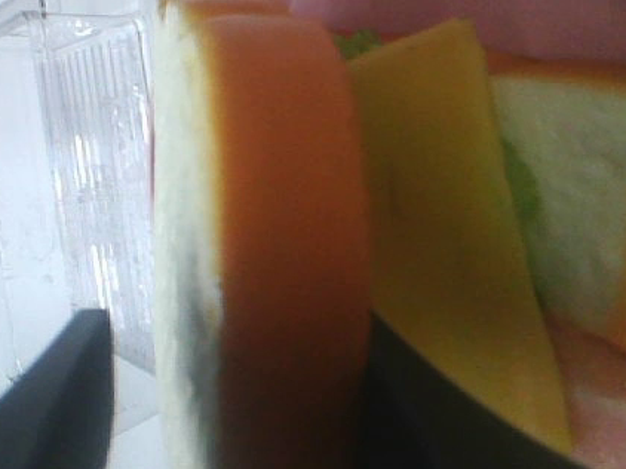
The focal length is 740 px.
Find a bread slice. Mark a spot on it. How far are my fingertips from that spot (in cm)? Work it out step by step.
Where the fingertips would meet: at (204, 355), depth ≈ 12.0 cm
Bread slice: at (591, 126), depth ≈ 12.8 cm
Forward = object depth - fingertip depth = 12.8 - 12.0 = 0.8 cm
Right of the fingertips ≈ 6.6 cm
Down from the fingertips ≈ -3.7 cm
Straight-line distance = sqrt(forward^2 + right^2 + down^2) = sqrt(0.8^2 + 6.6^2 + (-3.7)^2) = 7.6 cm
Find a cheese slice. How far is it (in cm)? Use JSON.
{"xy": [451, 287], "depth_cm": 14.4}
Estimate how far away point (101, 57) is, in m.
0.355
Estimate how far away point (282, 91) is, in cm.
9.5
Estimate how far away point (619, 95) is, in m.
0.124
